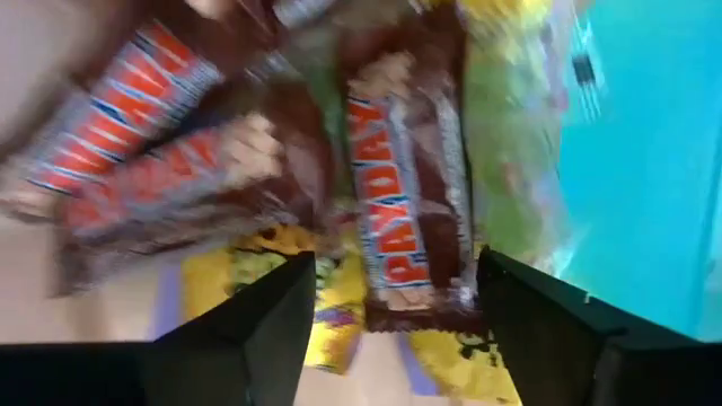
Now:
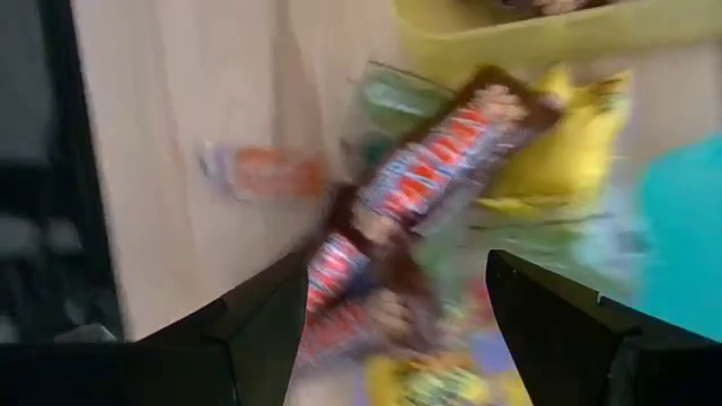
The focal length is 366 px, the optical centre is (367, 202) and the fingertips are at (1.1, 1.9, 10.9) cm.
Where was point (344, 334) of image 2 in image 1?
[181, 178]
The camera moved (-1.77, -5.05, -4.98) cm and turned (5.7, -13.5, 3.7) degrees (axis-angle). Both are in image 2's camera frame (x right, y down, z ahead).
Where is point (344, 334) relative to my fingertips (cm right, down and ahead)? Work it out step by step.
Match in image 1: (181, 178)
Lens distortion: small
With the camera's turn undone = (181, 178) rotated by (-5.7, 13.5, -3.7) degrees = (280, 223)
Disparity in y = 223 - 334 = -111 px
Pixels from centre = 223 - 202 = 21 px
Depth = (focal length * move down - pixels from centre * move ahead) / disparity = (366 * (-5.05) - 21 * (-4.98)) / (-111) = (-1848.3 - (-104.58)) / (-111) = -1743.72 / (-111) = 15.7 cm
Right of the camera = (x - centre x) * depth / focal length = (344 - 367) * 15.7 / 366 = -1.0 cm
Down from the camera = (y - centre y) * depth / focal length = (334 - 202) * 15.7 / 366 = 5.7 cm
From the fingertips = (right, down, depth) - fingertips = (-1.0, 5.7, 15.7) - (1.1, 1.9, 10.9) = (-2.1, 3.8, 4.8) cm
Between the fingers? no
